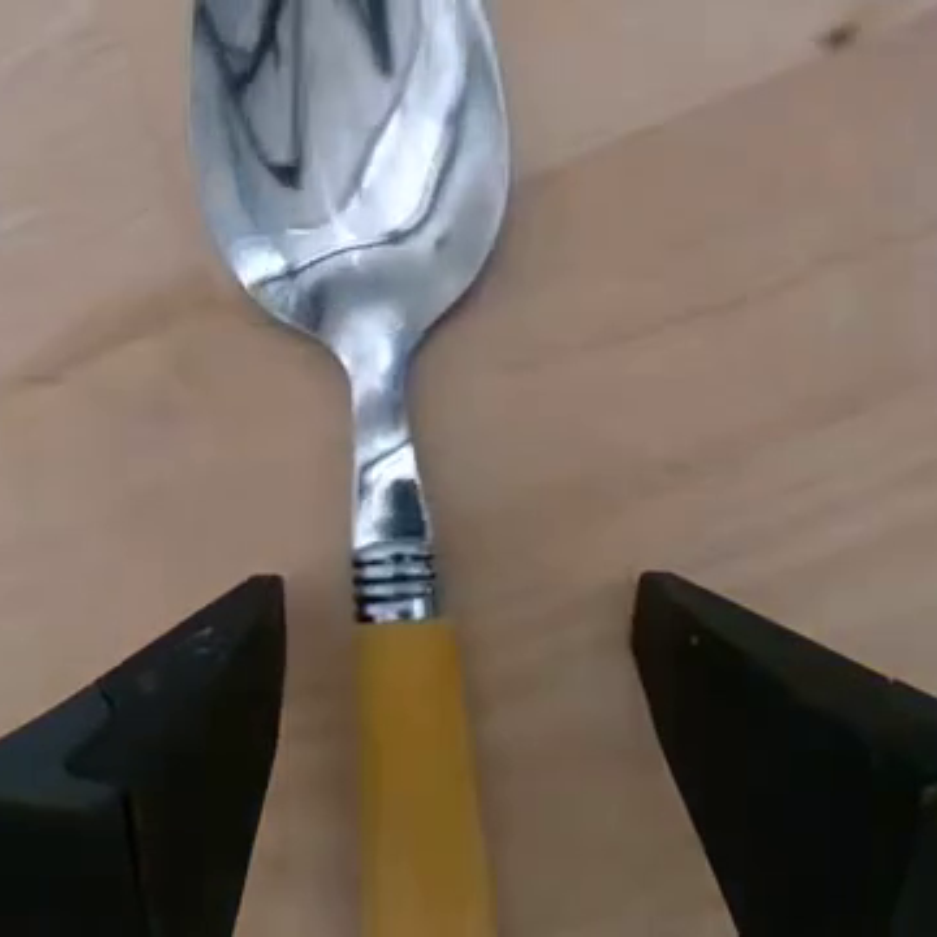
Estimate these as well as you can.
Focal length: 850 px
How far away is the spoon seen at (352, 147) from the hand's fingertips (millimetres)? I estimate 64 mm.
